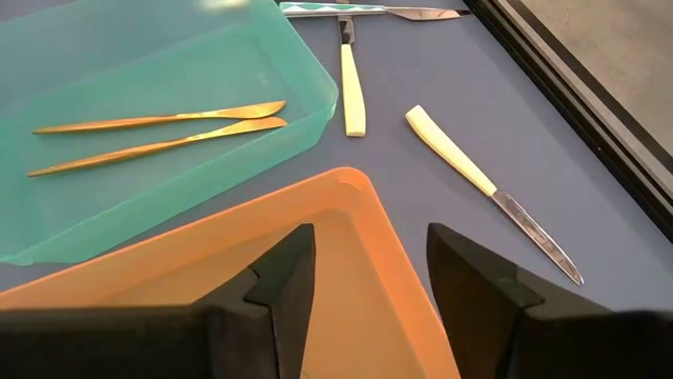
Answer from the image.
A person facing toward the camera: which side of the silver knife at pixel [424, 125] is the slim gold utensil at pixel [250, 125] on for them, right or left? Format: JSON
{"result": "right"}
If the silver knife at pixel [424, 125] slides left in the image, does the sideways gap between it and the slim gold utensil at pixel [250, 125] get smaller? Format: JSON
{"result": "yes"}
